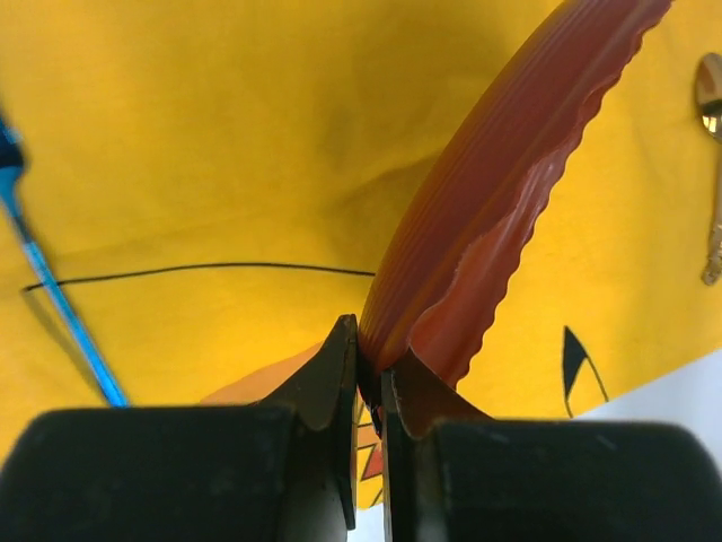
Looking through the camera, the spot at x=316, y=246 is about 0.217 m away.
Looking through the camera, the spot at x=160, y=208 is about 0.188 m away.
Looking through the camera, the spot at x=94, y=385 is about 0.201 m away.
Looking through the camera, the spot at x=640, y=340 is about 0.320 m away.
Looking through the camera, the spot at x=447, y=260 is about 0.096 m away.
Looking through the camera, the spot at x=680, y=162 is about 0.278 m away.
